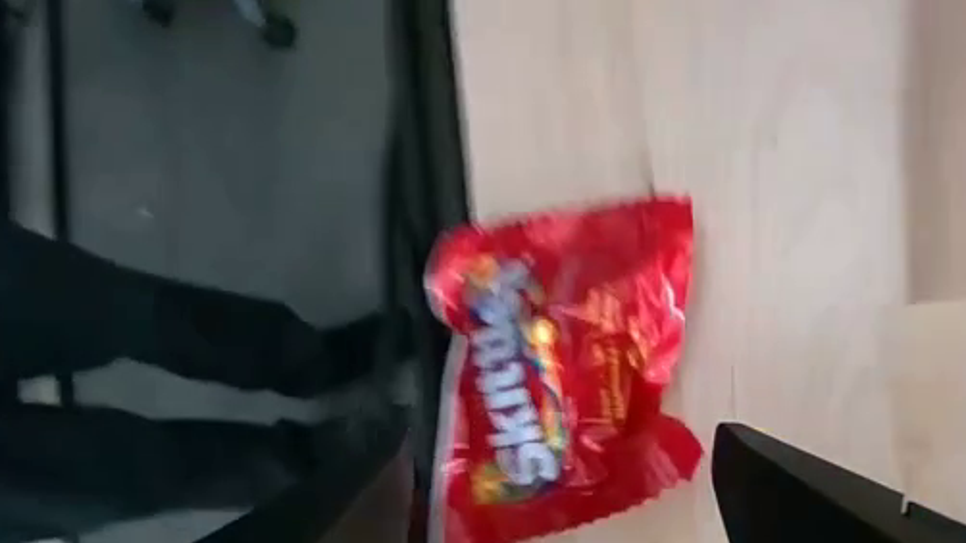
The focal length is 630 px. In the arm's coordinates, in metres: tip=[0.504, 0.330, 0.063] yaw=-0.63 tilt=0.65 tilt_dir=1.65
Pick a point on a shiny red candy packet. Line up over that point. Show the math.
Shiny red candy packet: pixel (557, 372)
Where the gripper would land: (634, 440)
Offset right in the picture ≈ -0.017 m
Offset up in the picture ≈ 0.016 m
Picture right, in the arm's axes = (cos(yaw), sin(yaw)) = (cos(-0.63), sin(-0.63)) = (0.808, -0.589)
Picture up, in the arm's axes = (-sin(yaw), cos(yaw)) = (0.589, 0.808)
Move = offset right × picture right + offset up × picture up = -0.017 × (0.808, -0.589) + 0.016 × (0.589, 0.808) = (-0.004, 0.023) m
Goal = tip + move = (0.504, 0.330) + (-0.004, 0.023) = (0.500, 0.353) m
Distance to move = √((-0.004)² + 0.023²) = 0.023 m
Lined up before moving (within 0.02 m)? 0.023 ≥ 0.02, so no
